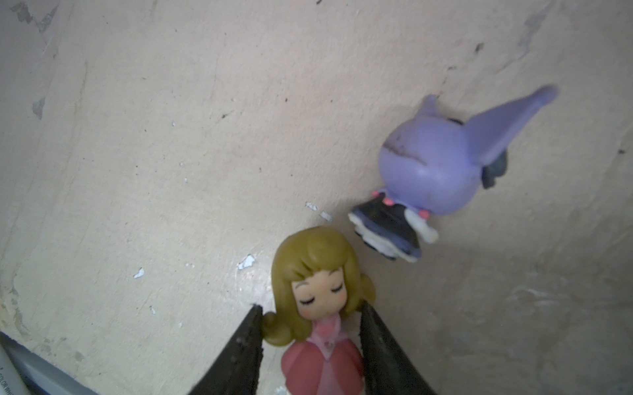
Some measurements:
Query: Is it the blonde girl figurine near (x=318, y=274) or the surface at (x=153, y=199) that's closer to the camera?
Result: blonde girl figurine near (x=318, y=274)
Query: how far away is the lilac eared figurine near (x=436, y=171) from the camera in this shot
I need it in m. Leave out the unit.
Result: 0.069
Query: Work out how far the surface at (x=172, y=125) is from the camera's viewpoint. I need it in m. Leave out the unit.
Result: 0.145
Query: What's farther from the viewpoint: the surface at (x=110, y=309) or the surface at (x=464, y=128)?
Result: surface at (x=110, y=309)
